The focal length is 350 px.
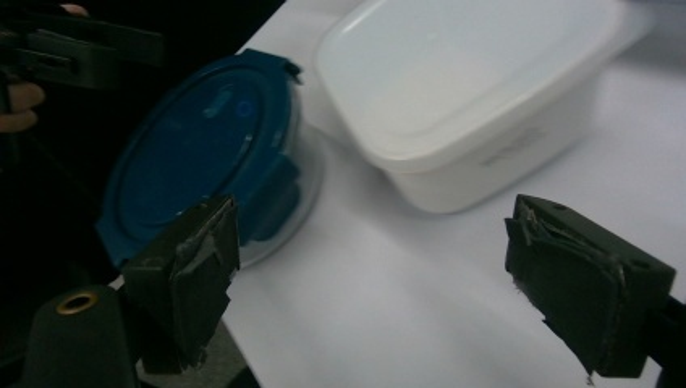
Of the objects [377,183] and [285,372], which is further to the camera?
[377,183]

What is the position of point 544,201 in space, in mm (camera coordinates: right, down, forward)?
(51, 2, 89)

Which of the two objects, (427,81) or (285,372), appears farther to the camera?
(285,372)

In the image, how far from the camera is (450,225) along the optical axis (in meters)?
0.182

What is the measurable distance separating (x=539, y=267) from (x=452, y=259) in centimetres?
9.6

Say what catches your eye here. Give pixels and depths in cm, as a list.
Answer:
- blue container (201, 154): 19.9 cm
- white container (471, 89): 13.8 cm

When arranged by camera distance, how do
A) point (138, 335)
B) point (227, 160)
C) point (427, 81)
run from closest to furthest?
point (138, 335) < point (427, 81) < point (227, 160)

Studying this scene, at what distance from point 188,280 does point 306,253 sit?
14.9 centimetres

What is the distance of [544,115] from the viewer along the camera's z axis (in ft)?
0.455

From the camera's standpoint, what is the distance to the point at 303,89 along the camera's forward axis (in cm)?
29.9

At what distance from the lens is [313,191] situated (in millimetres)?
237

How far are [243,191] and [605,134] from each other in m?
0.177

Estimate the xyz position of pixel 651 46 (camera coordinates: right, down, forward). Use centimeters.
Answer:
(15.6, -7.5, 17.7)

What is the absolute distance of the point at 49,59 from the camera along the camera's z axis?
186 millimetres

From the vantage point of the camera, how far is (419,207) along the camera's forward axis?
0.180 meters

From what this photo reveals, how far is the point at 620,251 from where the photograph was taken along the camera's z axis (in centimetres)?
6.5

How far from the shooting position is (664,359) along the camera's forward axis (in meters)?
0.059

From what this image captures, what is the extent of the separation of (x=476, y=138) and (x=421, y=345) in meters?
0.097
